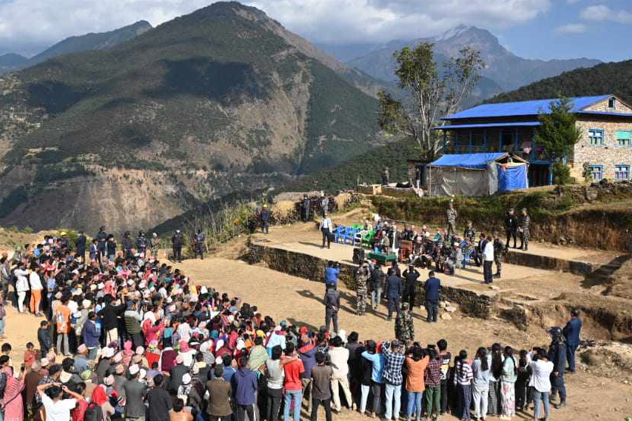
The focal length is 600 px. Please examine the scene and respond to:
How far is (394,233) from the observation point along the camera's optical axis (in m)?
25.6

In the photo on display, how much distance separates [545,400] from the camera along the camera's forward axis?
1195 centimetres

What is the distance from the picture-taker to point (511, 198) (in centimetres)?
2765

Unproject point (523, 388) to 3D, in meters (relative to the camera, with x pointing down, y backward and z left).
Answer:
(3.44, -12.30, -3.99)

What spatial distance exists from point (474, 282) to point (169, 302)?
1046cm

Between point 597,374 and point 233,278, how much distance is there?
1389 centimetres

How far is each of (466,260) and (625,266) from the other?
17.9 ft

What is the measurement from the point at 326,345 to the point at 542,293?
31.8ft

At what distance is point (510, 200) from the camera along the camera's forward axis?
27.7 metres

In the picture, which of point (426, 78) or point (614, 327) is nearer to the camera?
point (614, 327)

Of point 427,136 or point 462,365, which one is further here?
point 427,136

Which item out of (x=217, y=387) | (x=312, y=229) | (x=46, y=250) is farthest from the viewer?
(x=312, y=229)

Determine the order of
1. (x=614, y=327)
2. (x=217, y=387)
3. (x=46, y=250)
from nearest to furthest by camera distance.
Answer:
(x=217, y=387), (x=614, y=327), (x=46, y=250)

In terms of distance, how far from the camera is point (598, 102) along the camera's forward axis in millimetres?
35425

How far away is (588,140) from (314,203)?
15685 millimetres

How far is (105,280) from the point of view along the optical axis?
647 inches

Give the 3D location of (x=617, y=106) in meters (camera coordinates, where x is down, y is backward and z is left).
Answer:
(-6.18, -36.73, -17.60)

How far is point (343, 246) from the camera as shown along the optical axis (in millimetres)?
27244

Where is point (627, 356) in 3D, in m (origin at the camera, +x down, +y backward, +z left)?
(3.30, -14.62, -7.04)

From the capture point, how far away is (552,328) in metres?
12.3

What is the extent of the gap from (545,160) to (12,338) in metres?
29.1

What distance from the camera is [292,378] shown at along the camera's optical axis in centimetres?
1075

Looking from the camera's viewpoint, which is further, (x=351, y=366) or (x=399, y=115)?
(x=399, y=115)
